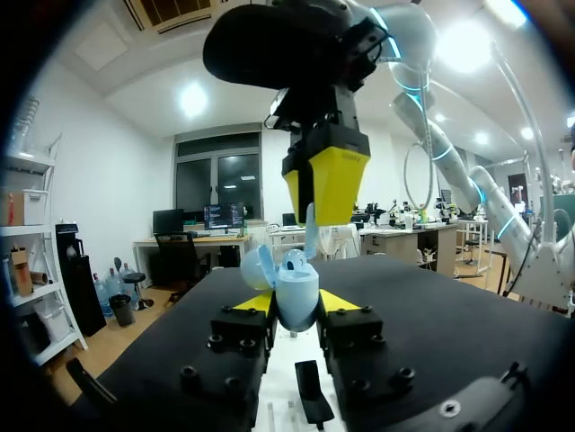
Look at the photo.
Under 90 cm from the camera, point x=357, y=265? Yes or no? Yes.
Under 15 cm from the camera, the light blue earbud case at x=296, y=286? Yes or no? Yes.
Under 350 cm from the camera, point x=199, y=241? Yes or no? Yes.
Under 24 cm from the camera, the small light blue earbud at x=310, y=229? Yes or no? Yes.
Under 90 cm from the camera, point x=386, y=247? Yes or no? No.
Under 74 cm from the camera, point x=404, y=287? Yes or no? Yes.
